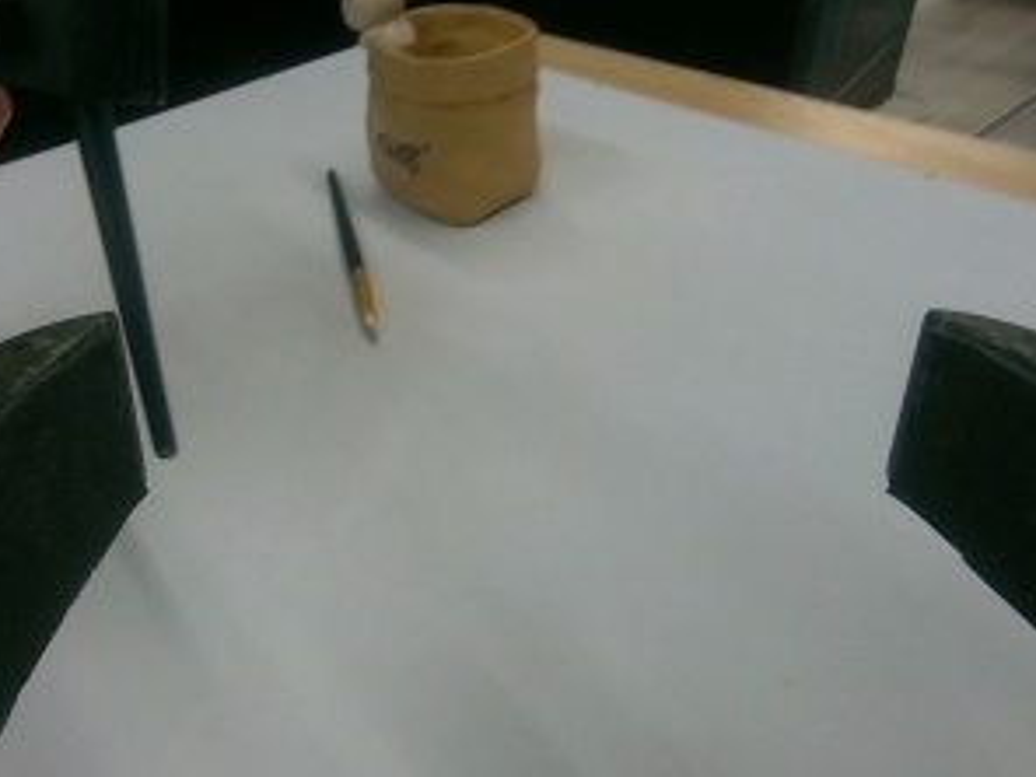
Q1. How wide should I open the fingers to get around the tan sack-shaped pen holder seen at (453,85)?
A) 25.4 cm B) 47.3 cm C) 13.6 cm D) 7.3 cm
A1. D)

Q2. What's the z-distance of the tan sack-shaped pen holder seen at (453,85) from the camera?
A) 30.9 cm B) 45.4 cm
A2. A)

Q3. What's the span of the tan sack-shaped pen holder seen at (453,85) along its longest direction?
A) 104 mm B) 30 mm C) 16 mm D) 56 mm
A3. A)

